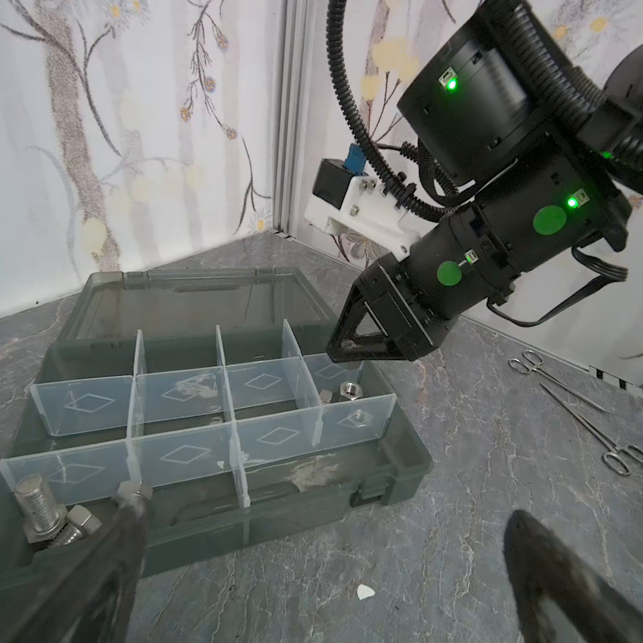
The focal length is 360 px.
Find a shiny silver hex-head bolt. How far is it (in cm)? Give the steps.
Location: (46, 514)
Opposite edges: (31, 474), (50, 538)
Size in the image = √((50 - 31)² + (538 - 474)²) = 67 px
Real size ≈ 4.1 cm
Distance = focal length · real size / size in the image = 360 · 4.1 / 67 = 22.0 cm
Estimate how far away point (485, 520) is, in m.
0.299
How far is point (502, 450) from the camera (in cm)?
36.3
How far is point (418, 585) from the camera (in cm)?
25.2
